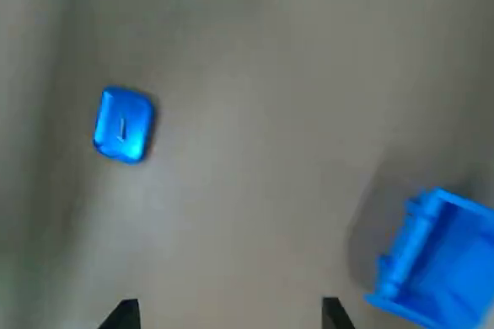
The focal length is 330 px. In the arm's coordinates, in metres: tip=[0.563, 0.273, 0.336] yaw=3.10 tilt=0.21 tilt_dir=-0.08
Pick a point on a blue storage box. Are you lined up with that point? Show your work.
Blue storage box: pixel (444, 262)
Spot straight below the gripper: (293, 200)
Gap right in the image ≈ 0.207 m
Gap up in the image ≈ -0.081 m
Image right, in the arm's axes = (cos(yaw), sin(yaw)) = (cos(3.10), sin(3.10)) = (-0.999, 0.042)
Image up, in the arm's axes = (-sin(yaw), cos(yaw)) = (-0.042, -0.999)
Move = gap right * image right + gap up * image up = 0.207 * (-0.999, 0.042) + (-0.081) * (-0.042, -0.999) = (-0.203, 0.090) m
New position = tip + move = (0.563, 0.273) + (-0.203, 0.090) = (0.360, 0.363) m
Length of the move = sqrt((-0.203)^2 + 0.090^2) = 0.222 m
Lined up (within 0.02 m)? 0.222 >= 0.02, so no
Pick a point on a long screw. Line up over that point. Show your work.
Long screw: pixel (121, 130)
Spot straight below the gripper: (293, 200)
Gap right in the image ≈ -0.260 m
Gap up in the image ≈ 0.106 m
Image right, in the arm's axes = (cos(yaw), sin(yaw)) = (cos(3.10), sin(3.10)) = (-0.999, 0.042)
Image up, in the arm's axes = (-sin(yaw), cos(yaw)) = (-0.042, -0.999)
Move = gap right * image right + gap up * image up = -0.260 * (-0.999, 0.042) + 0.106 * (-0.042, -0.999) = (0.255, -0.117) m
New position = tip + move = (0.563, 0.273) + (0.255, -0.117) = (0.818, 0.156) m
Length of the move = sqrt(0.255^2 + (-0.117)^2) = 0.281 m
Lined up before moving (within 0.02 m)? 0.281 >= 0.02, so no
